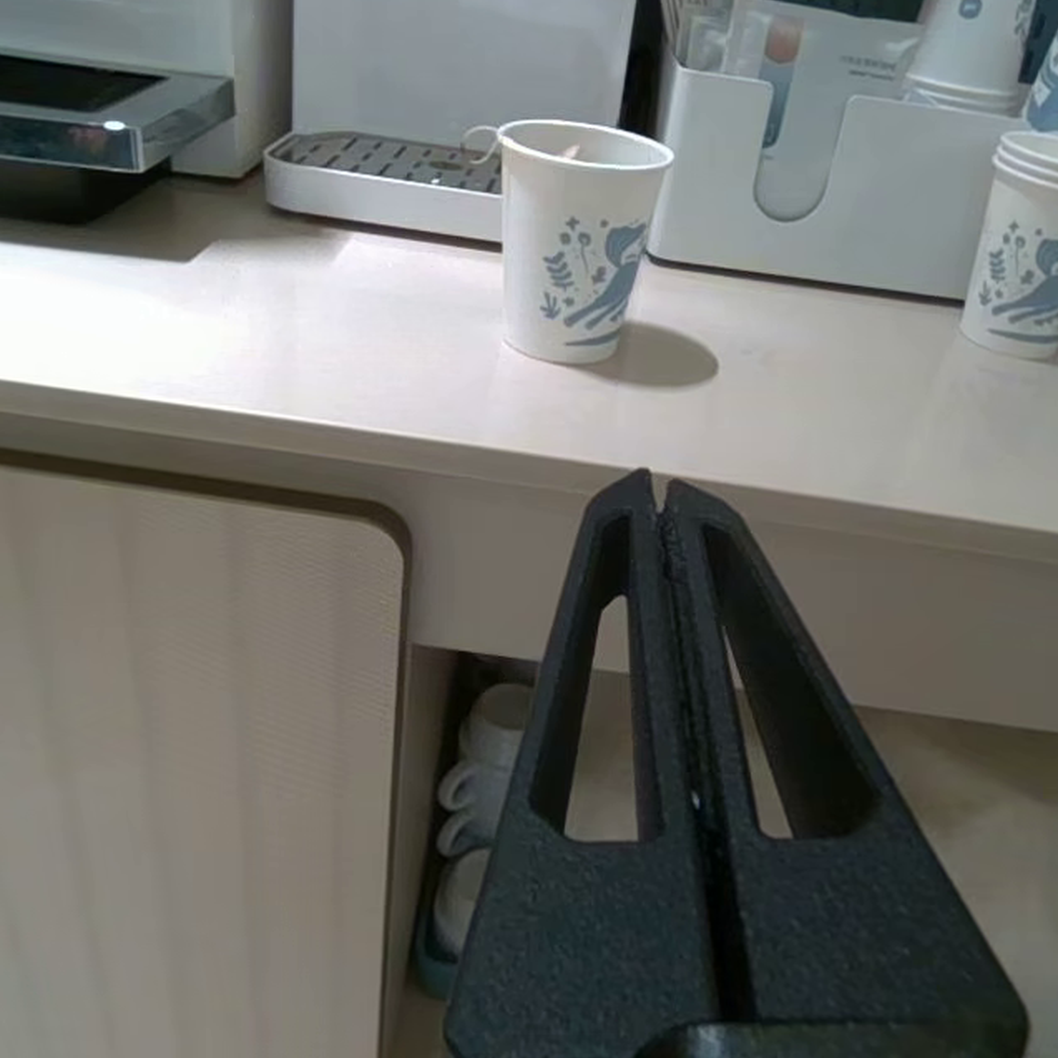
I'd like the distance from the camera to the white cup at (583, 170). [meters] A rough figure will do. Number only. 0.43
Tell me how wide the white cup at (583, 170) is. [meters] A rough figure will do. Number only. 0.06
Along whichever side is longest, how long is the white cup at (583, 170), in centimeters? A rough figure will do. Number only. 11
